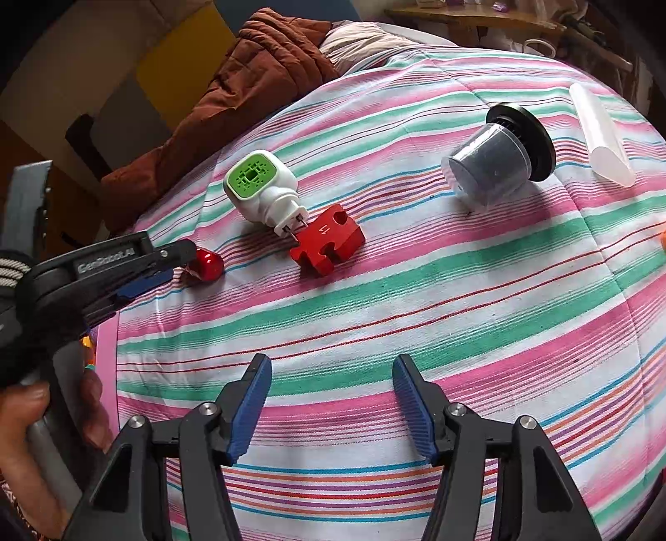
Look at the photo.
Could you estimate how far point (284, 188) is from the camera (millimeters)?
172 millimeters.

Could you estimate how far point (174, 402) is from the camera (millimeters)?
166 millimeters.

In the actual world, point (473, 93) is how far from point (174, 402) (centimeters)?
41.0 centimeters.

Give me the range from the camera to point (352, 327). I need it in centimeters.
14.1 centimeters.

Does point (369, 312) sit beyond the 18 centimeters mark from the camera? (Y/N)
N.

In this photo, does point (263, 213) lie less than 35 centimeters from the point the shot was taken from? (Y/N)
Y.

